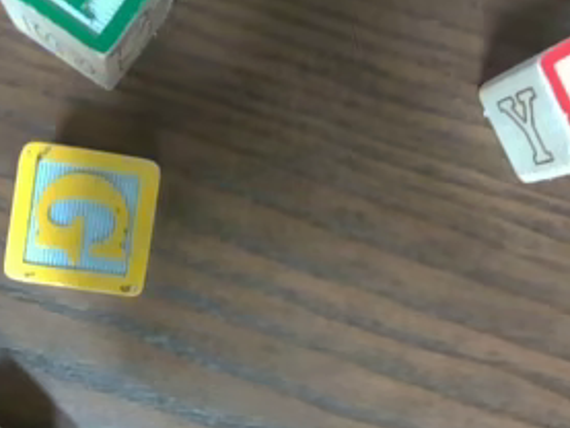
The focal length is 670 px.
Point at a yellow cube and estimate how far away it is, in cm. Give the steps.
Location: (85, 190)
Opposite edges: (13, 209), (150, 228)
Apparent size = sqrt((150 - 13)**2 + (228 - 209)**2) = 138 px
Real size ~ 2.9 cm
Distance = focal length * real size / apparent size = 670 * 2.9 / 138 = 14.1 cm
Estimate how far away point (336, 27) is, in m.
0.18
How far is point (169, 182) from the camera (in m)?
0.18
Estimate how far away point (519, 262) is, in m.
0.19
